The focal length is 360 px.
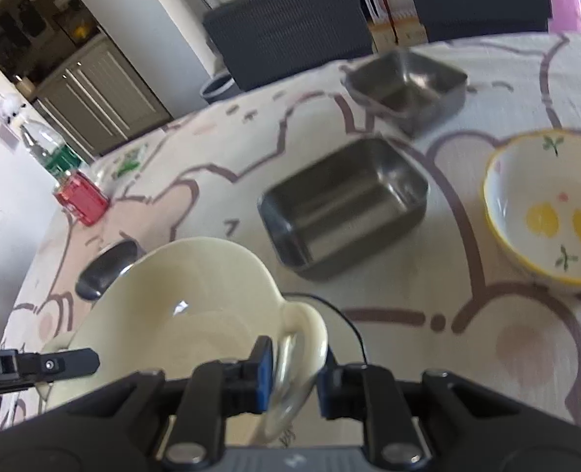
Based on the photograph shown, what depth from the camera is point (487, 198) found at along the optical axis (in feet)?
0.799

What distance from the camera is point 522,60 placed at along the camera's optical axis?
37.5 centimetres

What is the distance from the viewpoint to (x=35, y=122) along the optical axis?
1.678ft

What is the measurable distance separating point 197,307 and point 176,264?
0.027 m

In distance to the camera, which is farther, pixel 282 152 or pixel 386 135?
pixel 282 152

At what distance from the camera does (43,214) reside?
104.5 centimetres

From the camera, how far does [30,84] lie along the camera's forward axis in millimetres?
2164

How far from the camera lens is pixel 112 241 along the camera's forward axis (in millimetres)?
498

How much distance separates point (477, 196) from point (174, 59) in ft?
7.094

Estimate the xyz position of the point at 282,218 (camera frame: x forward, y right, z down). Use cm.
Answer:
(34.7, -0.8, -1.7)

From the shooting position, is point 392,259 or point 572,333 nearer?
point 572,333

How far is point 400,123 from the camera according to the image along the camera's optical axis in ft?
1.143

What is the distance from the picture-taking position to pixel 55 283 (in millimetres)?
516

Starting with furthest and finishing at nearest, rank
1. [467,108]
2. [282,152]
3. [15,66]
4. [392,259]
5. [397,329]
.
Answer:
1. [15,66]
2. [282,152]
3. [467,108]
4. [392,259]
5. [397,329]

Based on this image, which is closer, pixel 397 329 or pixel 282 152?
pixel 397 329

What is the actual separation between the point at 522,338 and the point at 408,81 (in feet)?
1.138

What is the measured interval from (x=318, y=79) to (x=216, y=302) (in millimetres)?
434

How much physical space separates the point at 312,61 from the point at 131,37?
159.9 cm

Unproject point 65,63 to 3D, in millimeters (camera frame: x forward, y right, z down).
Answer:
(1962, -1545, -1230)

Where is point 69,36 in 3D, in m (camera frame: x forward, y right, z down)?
(1.888, -1.513, -1.407)

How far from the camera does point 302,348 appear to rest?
4.99 inches

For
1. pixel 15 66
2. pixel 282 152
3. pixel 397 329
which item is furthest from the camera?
pixel 15 66

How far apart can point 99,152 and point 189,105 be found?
0.992 metres
